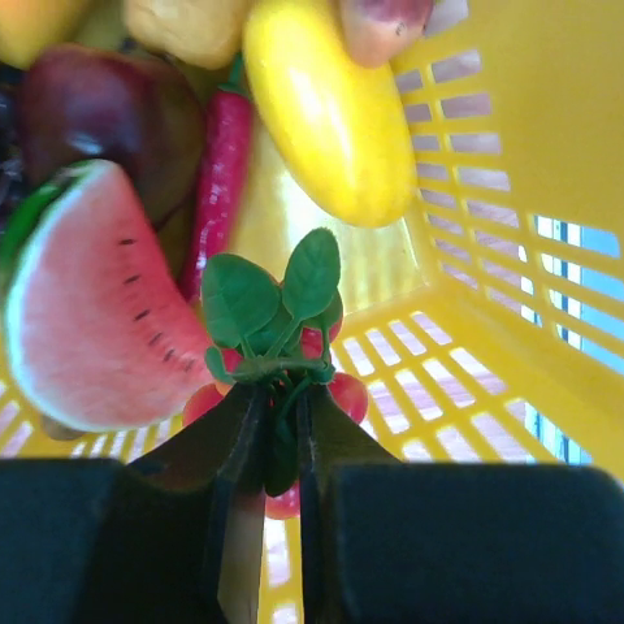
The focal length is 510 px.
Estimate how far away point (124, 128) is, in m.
0.198
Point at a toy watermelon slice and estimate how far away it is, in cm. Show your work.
Location: (90, 325)
Opposite edges: (6, 352), (168, 271)
Size in pixels = √((168 - 6)² + (352 - 271)²) = 181 px
Physical size ≈ 7.5 cm
Distance from the camera = focal length · physical size / size in pixels = 510 · 7.5 / 181 = 21.1 cm
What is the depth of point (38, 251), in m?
0.179
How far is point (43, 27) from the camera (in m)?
0.210
